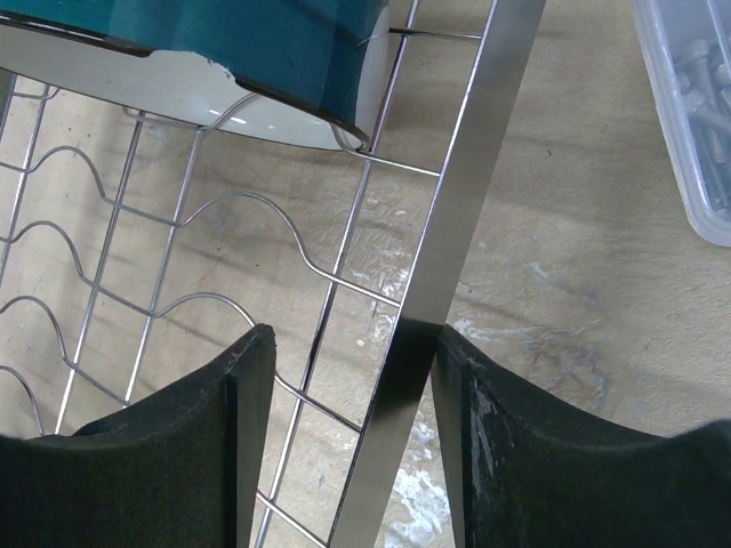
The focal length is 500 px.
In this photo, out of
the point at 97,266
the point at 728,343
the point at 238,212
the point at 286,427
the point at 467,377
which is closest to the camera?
the point at 467,377

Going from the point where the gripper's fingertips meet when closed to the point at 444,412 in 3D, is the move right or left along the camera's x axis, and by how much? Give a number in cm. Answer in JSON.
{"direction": "right", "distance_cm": 2.4}

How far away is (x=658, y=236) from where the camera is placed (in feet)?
0.510

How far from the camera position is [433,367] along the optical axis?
139mm

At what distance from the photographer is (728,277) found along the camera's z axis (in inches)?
5.74

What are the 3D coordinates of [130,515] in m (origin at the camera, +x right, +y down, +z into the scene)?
(-0.028, 0.029, 0.057)

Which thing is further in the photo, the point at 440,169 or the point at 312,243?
the point at 312,243

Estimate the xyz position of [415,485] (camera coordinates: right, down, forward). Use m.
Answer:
(0.019, 0.080, 0.187)

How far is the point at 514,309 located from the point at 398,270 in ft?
0.158

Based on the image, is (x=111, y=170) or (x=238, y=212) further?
(x=111, y=170)

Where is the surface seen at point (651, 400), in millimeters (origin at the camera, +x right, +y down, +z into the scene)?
(88, 39, 152)

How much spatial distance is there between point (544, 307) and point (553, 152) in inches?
2.12

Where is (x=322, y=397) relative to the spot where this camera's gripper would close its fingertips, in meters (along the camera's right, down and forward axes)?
(-0.014, 0.035, 0.062)

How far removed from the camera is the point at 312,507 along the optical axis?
20.8 cm

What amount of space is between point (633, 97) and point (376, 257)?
10.6cm

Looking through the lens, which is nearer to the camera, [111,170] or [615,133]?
[615,133]

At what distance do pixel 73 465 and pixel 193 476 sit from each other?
0.106 ft

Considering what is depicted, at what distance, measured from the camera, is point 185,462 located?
71 mm

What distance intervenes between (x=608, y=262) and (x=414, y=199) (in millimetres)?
74

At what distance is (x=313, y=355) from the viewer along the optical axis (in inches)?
8.47

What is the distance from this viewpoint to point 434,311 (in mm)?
126

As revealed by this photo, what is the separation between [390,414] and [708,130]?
0.104 metres

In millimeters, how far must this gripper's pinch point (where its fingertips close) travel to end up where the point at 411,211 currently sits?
69

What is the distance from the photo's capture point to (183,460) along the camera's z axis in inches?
2.78

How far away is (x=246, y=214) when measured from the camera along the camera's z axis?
24.1 cm

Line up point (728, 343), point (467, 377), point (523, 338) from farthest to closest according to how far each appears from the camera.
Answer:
point (523, 338) → point (728, 343) → point (467, 377)

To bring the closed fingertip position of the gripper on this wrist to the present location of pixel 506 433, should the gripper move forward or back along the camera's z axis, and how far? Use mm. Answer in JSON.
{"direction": "back", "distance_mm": 76}
